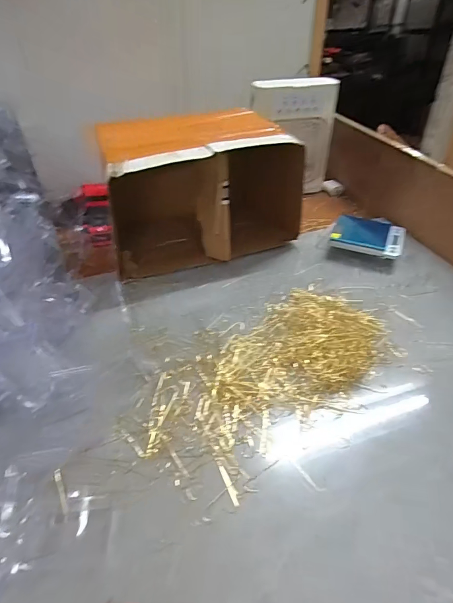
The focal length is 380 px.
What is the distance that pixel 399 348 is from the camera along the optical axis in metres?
0.56

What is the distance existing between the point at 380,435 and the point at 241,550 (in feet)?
0.67

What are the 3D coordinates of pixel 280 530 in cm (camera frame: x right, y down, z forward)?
(5.3, 22.4, 37.6)

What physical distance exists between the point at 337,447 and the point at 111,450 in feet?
0.84

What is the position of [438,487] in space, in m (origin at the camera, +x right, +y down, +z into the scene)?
(0.224, 0.198, 0.406)

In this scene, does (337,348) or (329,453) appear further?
(337,348)

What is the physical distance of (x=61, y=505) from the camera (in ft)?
1.23

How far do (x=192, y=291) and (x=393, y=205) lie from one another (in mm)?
546

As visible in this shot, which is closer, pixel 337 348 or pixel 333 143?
pixel 337 348

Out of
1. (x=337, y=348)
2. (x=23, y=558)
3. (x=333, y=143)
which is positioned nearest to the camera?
(x=23, y=558)

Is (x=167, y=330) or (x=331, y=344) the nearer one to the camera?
(x=331, y=344)

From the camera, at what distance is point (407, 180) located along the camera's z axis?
81.9 cm

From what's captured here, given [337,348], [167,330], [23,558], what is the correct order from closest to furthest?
[23,558] < [337,348] < [167,330]

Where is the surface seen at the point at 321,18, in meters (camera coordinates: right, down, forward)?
(0.245, -0.730, 0.989)

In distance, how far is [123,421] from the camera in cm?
46.6

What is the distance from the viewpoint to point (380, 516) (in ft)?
1.25

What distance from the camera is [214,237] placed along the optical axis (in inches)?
26.94

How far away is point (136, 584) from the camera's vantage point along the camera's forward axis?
336 millimetres

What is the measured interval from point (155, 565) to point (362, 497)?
21.3 centimetres

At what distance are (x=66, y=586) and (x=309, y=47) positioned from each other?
1215 mm

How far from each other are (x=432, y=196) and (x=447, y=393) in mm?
444

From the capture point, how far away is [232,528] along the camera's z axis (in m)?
0.38

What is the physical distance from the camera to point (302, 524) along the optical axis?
37.8 cm
